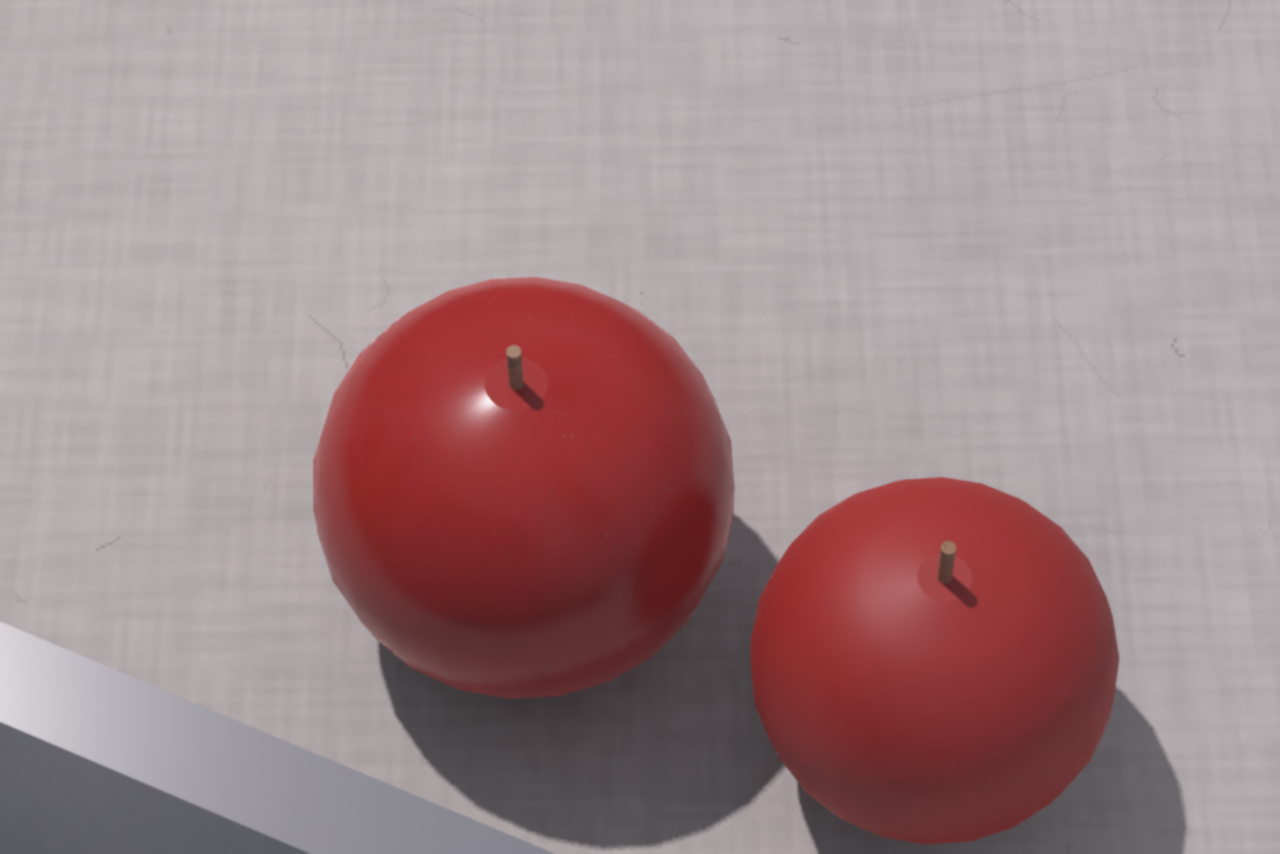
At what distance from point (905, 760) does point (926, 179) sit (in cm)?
15.9

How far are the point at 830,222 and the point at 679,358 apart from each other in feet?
0.308

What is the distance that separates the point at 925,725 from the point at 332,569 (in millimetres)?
110

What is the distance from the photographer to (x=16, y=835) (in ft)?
1.351

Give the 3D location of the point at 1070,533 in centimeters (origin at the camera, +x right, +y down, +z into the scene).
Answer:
(8.2, 2.0, 64.6)

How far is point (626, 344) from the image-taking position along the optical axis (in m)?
0.593

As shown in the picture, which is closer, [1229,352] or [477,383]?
[477,383]

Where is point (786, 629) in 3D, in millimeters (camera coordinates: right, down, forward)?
(25, 35, 582)

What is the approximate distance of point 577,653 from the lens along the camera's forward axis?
58.9 centimetres

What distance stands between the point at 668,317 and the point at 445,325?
8.8cm

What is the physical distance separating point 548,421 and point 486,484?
1.5 centimetres

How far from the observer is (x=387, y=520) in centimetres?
58.2

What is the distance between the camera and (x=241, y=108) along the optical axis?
0.700m

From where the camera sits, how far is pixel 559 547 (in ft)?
1.892

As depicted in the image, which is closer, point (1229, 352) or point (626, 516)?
point (626, 516)

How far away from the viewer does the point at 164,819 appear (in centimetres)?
38.4

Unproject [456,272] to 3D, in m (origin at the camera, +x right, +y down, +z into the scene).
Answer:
(-0.037, -0.031, 0.679)

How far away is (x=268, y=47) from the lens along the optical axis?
70.9cm

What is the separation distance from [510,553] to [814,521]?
0.057 metres

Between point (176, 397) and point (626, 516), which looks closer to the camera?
point (626, 516)

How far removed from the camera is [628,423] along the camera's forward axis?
58.3 cm
